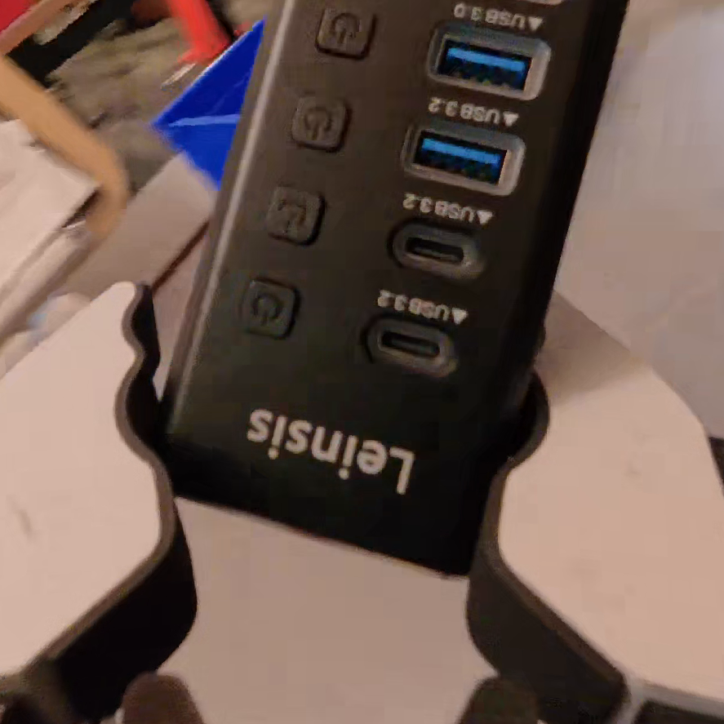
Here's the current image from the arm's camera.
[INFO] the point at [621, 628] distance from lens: 6.7 cm
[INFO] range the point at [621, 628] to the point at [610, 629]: 0.1 cm
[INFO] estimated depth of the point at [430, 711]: 25.6 cm
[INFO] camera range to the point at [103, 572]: 6.9 cm
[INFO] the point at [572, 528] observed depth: 7.6 cm
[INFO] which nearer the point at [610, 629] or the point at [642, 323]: The point at [610, 629]
